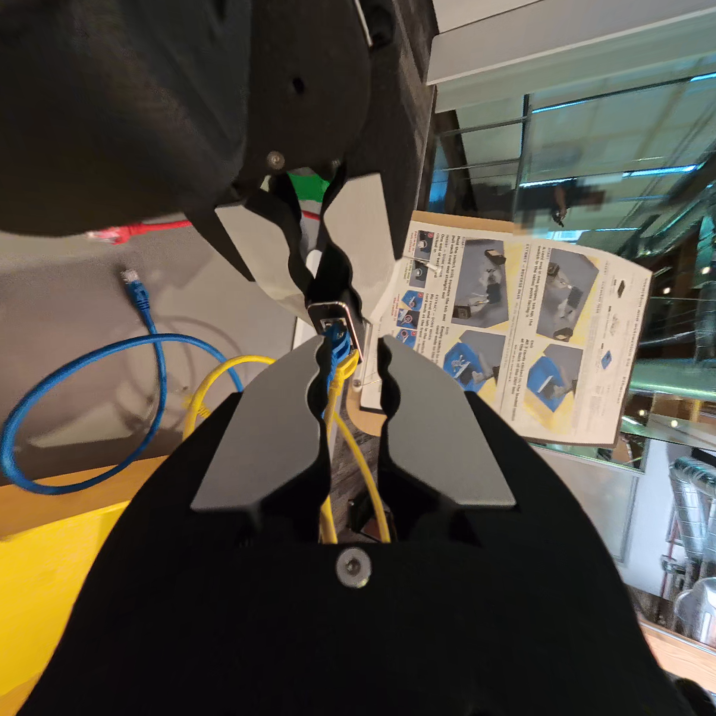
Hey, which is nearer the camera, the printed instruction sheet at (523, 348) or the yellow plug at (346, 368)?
yellow plug

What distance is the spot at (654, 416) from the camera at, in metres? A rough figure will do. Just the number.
3.17

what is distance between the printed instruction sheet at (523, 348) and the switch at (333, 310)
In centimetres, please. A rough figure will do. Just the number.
38

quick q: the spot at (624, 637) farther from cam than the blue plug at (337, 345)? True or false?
false

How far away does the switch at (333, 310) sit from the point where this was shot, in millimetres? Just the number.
150

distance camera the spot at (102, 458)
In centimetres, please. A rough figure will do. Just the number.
29

